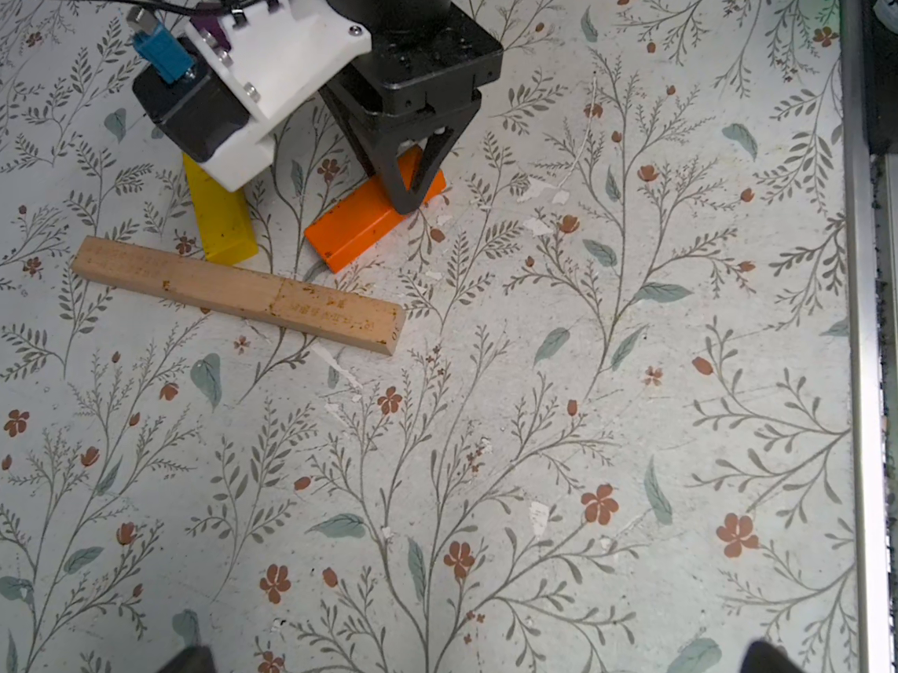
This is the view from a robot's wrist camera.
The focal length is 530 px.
Input: For moving the yellow block seen at (223,217) to the tan wooden plank seen at (359,321), state the direction in the image: up or down.
Output: Down.
Input: Does the tan wooden plank seen at (359,321) need to move down or up in the image so that it reaches the orange block seen at (364,217)?
Output: Up.
Input: Against the tan wooden plank seen at (359,321), is the yellow block seen at (223,217) positioned right or left in this shot?
Output: Left.
